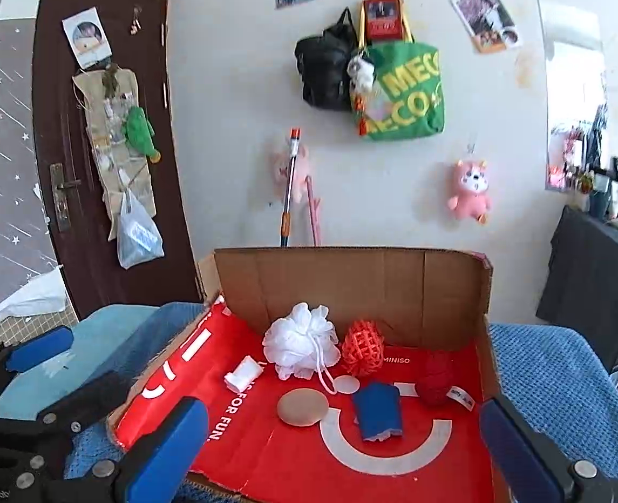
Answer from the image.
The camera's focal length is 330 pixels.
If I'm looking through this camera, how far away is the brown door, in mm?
1102

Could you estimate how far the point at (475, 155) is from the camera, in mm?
1177

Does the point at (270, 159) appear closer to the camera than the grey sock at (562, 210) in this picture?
not in this picture

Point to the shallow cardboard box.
(483, 307)

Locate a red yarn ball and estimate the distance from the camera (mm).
(437, 377), 314 millimetres

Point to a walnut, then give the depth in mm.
not in frame

